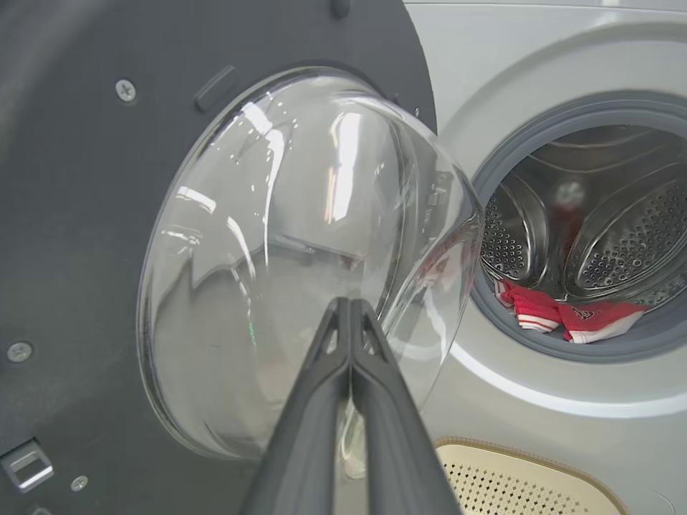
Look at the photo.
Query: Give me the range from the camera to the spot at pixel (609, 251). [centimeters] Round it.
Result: The spot at pixel (609, 251) sits about 67 centimeters away.
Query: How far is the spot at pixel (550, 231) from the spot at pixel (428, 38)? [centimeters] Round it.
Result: Just about 48 centimeters.
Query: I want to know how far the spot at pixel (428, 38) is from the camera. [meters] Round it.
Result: It's roughly 0.41 meters from the lens.
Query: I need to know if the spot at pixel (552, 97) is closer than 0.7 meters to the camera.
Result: yes
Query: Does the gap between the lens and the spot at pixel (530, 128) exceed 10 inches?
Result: yes
